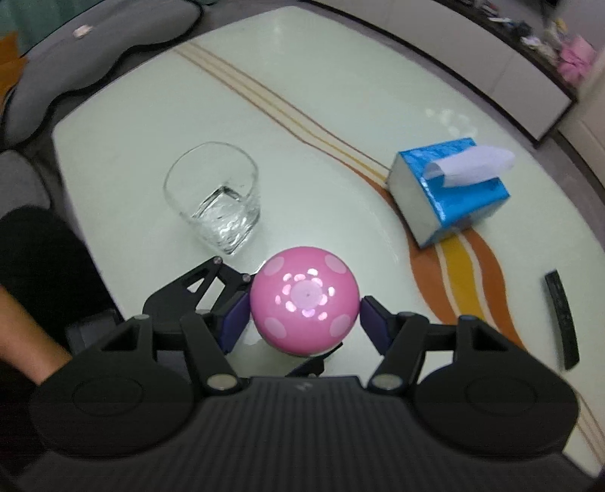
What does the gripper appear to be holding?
The gripper appears to be holding a rounded pink object between its fingers.
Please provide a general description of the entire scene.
The photo looks down on a pale, glossy table bearing a clear drinking glass, a tissue box and a narrow black object, with a black gripper and a rounded pink object in the foreground. Part of a person's arm is visible at the left edge. Grey cushioned seating and a white cabinet with a dark top stand beyond the table.
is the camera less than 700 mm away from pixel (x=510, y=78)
no
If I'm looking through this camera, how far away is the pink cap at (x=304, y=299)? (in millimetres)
126 mm
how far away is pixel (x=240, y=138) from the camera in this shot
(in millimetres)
365 mm
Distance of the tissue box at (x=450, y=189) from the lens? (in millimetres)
266 mm
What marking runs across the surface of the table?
Curving bands of brown, orange and yellow run across the pale tabletop.
